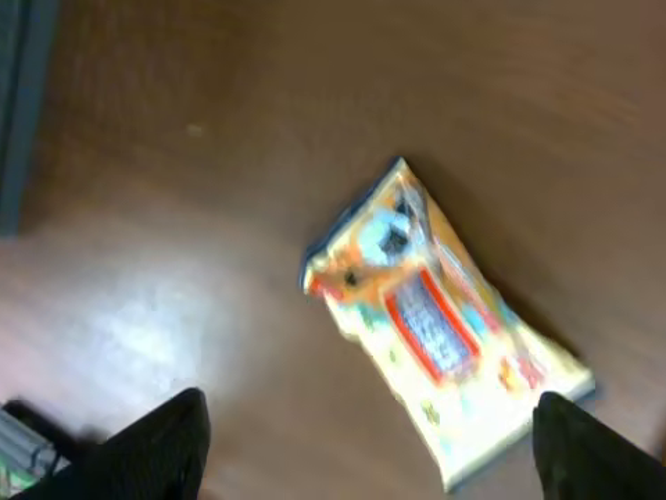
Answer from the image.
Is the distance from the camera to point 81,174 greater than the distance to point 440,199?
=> Yes
